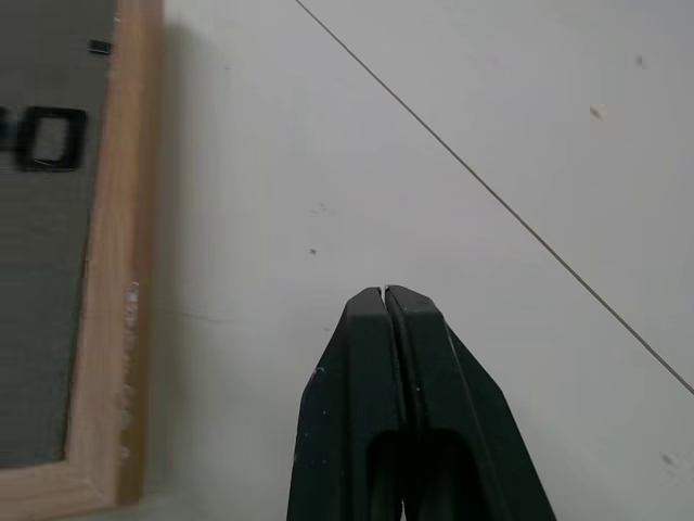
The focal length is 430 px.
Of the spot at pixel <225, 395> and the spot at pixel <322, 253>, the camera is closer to the spot at pixel <225, 395>.
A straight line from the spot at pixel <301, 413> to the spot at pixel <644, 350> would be 13.7 cm long.
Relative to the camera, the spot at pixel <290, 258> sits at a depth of 13.4 cm.
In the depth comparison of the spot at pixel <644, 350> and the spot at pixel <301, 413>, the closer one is the spot at pixel <301, 413>.
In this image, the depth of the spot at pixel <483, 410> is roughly 6.2 cm.
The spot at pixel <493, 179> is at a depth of 17.1 cm.
